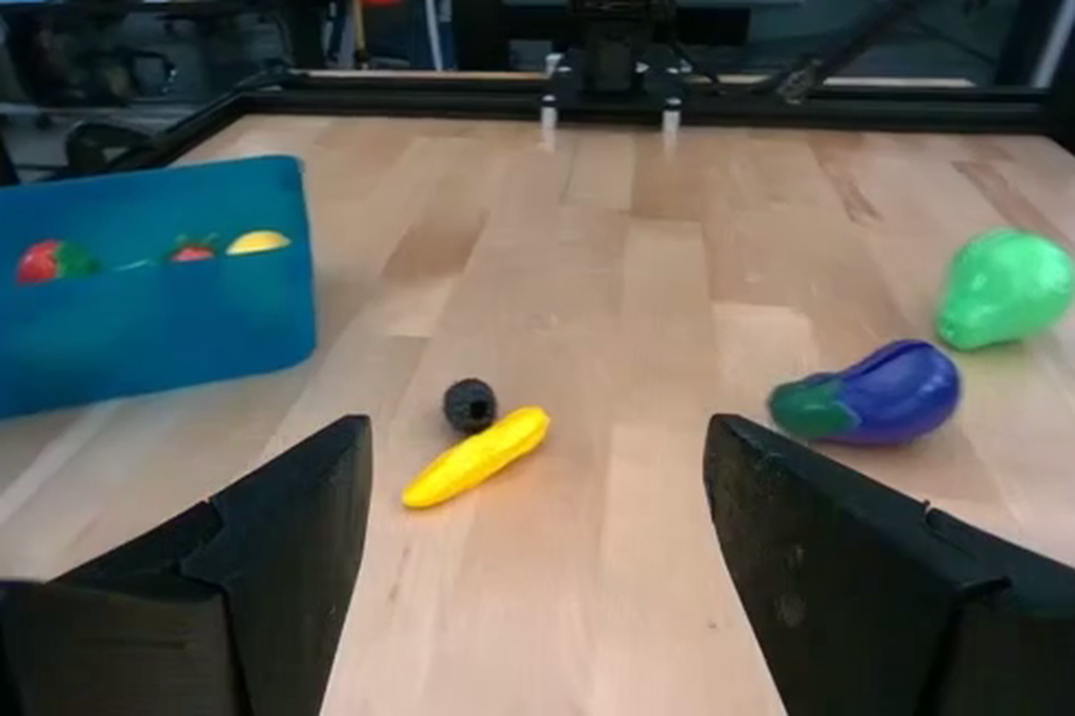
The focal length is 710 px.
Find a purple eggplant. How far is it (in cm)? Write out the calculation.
Pixel: (883, 401)
Endpoints: (854, 364), (883, 442)
Apparent size = sqrt((883 - 854)**2 + (442 - 364)**2) = 83 px
Actual size ~ 3.1 cm
Depth = focal length * actual size / apparent size = 710 * 3.1 / 83 = 26.5 cm
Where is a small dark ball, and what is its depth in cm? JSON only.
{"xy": [469, 399], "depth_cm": 28.4}
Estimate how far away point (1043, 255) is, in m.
0.314
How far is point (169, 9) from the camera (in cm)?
183.5
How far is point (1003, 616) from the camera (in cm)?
5.5
